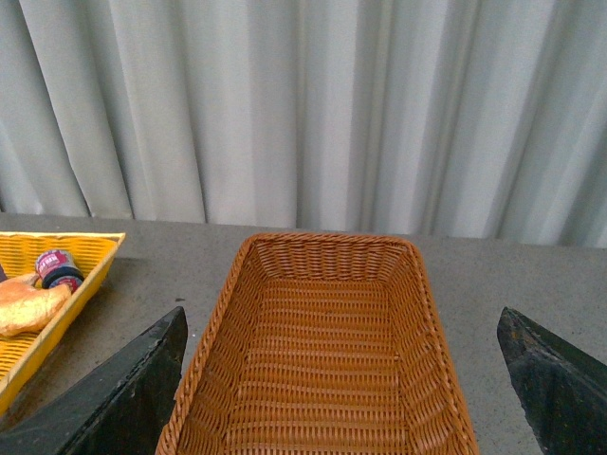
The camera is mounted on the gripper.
Relative to the camera, the surface at x=196, y=123 sits at a depth of 62.6 cm.
The surface at x=425, y=29 lies at roughly 53.1 cm from the camera.
The surface at x=584, y=116 sits 54.9 cm from the camera.
Between the surface at x=262, y=330 and the surface at x=213, y=214, the greater distance from the camera belongs to the surface at x=213, y=214.
Looking through the camera, the surface at x=50, y=309 is about 44.9 cm away.
Measured in 3D, the distance from the surface at x=50, y=309 to the surface at x=196, y=123 is 34.9 cm.
The distance between the lens and the surface at x=226, y=227 is 69.9 cm.
